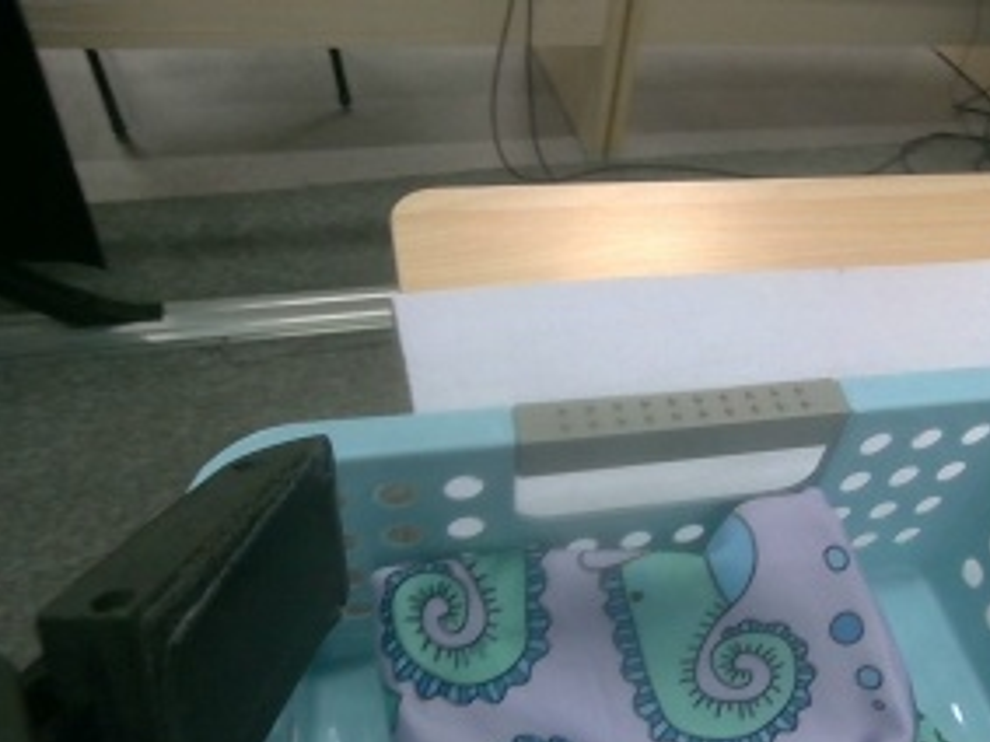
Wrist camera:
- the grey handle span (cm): 8
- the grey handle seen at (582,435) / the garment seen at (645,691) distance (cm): 7
